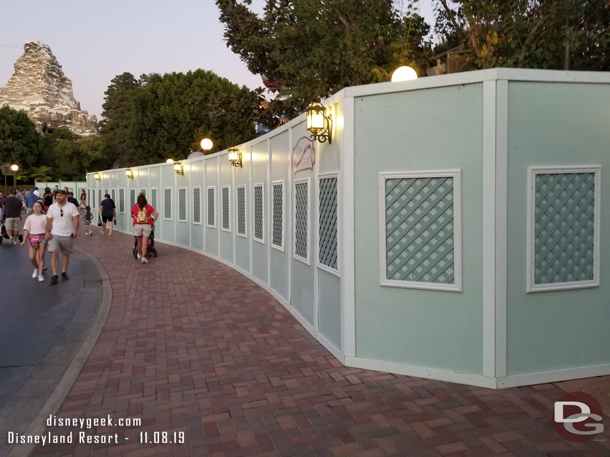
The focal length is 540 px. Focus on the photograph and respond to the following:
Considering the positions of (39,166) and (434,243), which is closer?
(434,243)

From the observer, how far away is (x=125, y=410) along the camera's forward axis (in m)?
4.40

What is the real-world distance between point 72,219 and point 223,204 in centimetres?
392

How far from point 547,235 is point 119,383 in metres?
4.15

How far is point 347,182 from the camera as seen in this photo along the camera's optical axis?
205 inches

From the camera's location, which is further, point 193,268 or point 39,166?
point 39,166

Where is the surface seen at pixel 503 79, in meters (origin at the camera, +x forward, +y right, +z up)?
(4.55, 1.67, 1.26)

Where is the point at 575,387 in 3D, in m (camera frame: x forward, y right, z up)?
(4.74, 2.37, -1.40)

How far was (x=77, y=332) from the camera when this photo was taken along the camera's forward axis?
6930 mm

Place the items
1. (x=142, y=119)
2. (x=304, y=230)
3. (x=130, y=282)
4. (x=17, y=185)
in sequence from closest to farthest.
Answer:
(x=304, y=230) < (x=130, y=282) < (x=142, y=119) < (x=17, y=185)

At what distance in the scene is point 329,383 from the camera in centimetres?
493

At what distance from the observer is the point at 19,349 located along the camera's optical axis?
6195mm

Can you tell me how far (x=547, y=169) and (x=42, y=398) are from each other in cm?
487

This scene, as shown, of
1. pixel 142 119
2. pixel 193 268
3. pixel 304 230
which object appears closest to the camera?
pixel 304 230

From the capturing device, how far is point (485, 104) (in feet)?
15.1

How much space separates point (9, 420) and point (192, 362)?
1793 mm

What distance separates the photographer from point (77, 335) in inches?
268

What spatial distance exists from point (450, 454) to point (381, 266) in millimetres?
1982

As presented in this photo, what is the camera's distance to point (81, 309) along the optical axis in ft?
27.3

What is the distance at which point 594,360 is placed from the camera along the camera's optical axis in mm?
5008

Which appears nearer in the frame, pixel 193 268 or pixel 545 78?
pixel 545 78

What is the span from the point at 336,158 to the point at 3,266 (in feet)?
34.7

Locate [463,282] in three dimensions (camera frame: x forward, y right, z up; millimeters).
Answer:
(4828, 1414, -487)
